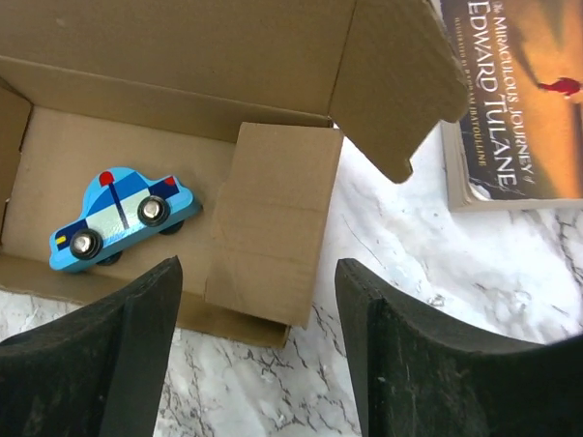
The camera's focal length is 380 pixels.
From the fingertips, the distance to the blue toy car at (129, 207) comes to 88 mm.
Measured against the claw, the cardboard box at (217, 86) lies left.
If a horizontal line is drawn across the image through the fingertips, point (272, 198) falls above it.
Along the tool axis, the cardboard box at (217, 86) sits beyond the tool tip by 70 mm.
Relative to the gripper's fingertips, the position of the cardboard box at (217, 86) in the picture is higher.
